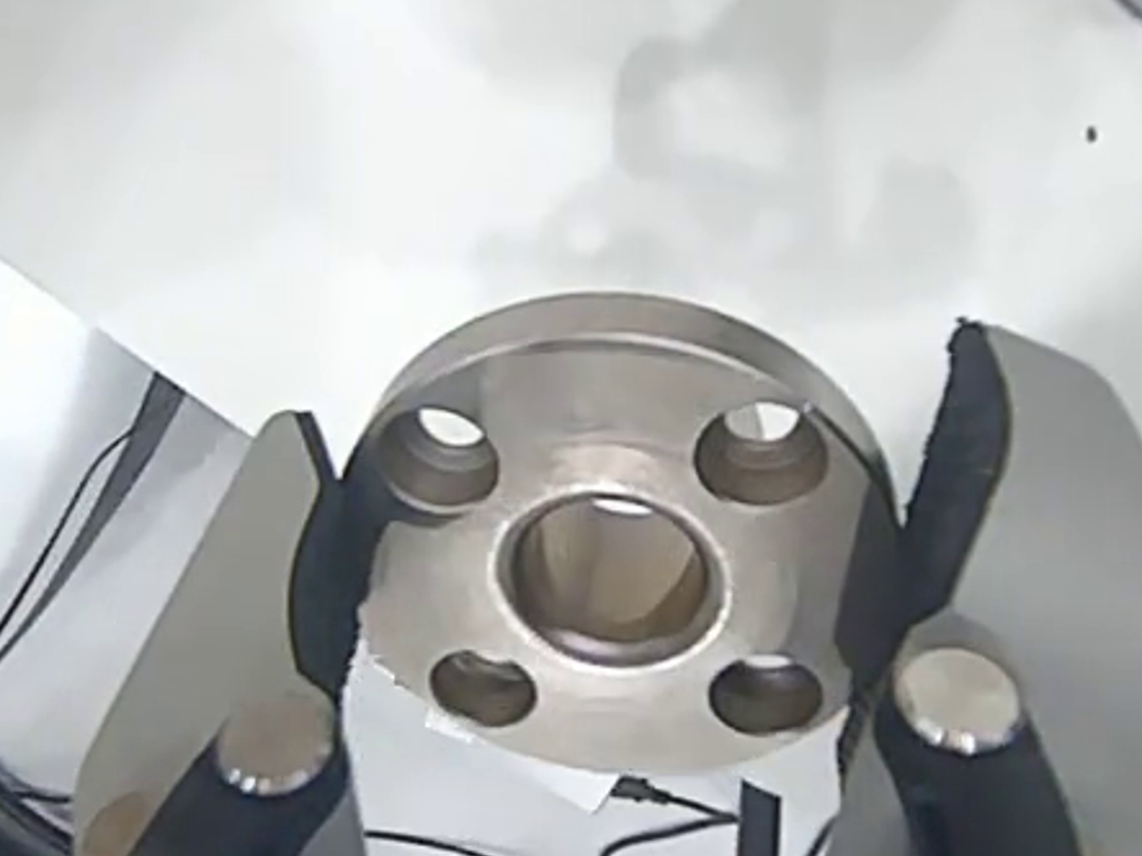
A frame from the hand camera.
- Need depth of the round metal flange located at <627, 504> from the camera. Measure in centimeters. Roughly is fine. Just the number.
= 12
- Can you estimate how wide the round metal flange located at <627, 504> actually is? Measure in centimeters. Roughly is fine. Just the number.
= 5
